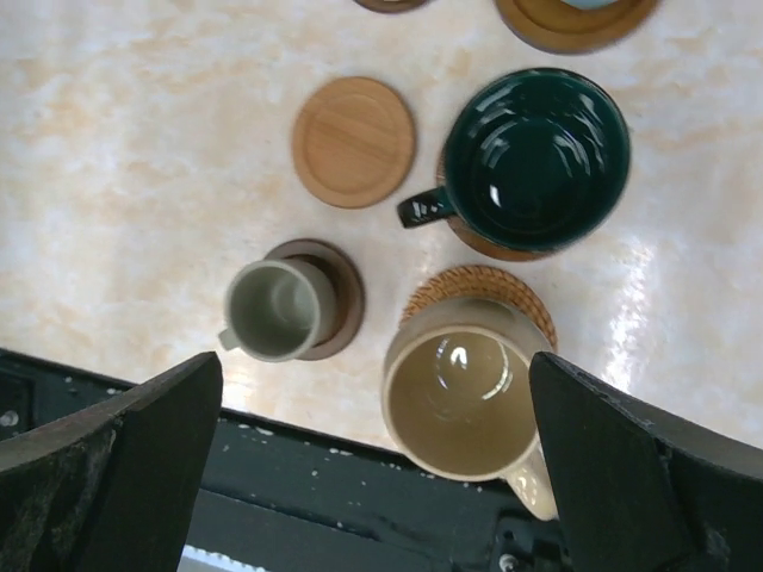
Operator: What's the wooden coaster at (355,137)'s width? I need it in millimeters. Roughly is fine.
Robot: About 88 mm
Operator: How far does the teal cup at (538,145) lie from the point of view of this shot? I need it in millimeters. Roughly is fine.
Robot: About 323 mm
